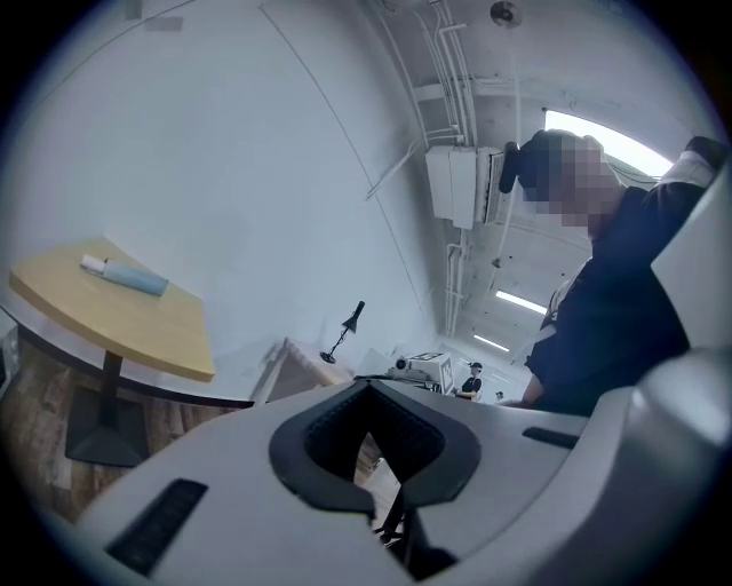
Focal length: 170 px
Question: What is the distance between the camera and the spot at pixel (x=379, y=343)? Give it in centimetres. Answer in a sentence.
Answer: From where the picture was taken, the spot at pixel (x=379, y=343) is about 245 cm away.

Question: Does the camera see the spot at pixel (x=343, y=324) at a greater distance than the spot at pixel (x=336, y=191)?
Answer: Yes

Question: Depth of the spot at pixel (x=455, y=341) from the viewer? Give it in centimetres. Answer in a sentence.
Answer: The camera sees the spot at pixel (x=455, y=341) at a depth of 607 cm.

